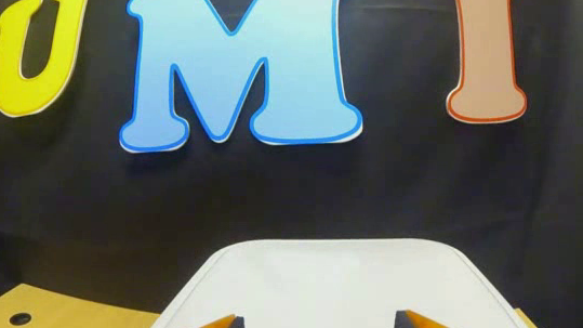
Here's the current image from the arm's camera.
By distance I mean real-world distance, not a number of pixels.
Tell me how far it is between the spot at pixel column 469, row 61 and the spot at pixel column 216, row 125.
Answer:
Roughly 377 mm
What's the distance from my viewpoint to the spot at pixel column 525, row 283?
Answer:
Roughly 480 mm
I need to know: is the spot at pixel column 387, row 280 nearer the camera than the spot at pixel column 372, row 26 is? Answer yes or no.
Answer:
Yes
what is distance of the spot at pixel column 268, row 313 to the camera
Answer:
Roughly 180 mm
Tell me the distance from the camera to the spot at pixel column 216, row 125.
Answer:
Roughly 463 mm
Tell me the distance between the spot at pixel column 372, row 26 and the spot at pixel column 525, row 283.
Answer:
Roughly 552 mm
Taking 180 mm as the threshold, is the spot at pixel column 469, row 61 beyond it from the camera? Answer yes or no.
Answer:
Yes
What's the camera's distance to the spot at pixel column 146, row 30?
Answer:
Roughly 461 mm
